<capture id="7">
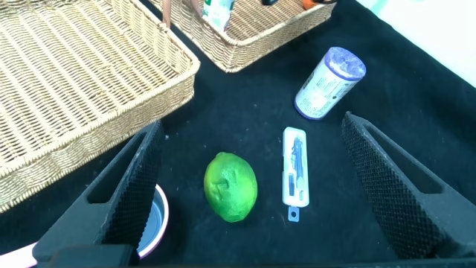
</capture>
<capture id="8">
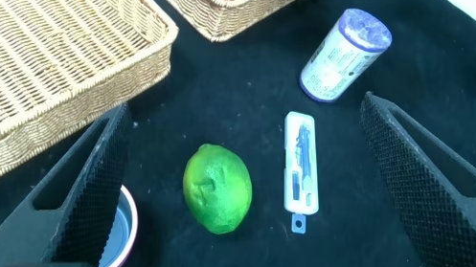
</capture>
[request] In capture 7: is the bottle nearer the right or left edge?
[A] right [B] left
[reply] A
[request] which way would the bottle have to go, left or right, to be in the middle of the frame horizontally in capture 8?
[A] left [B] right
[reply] A
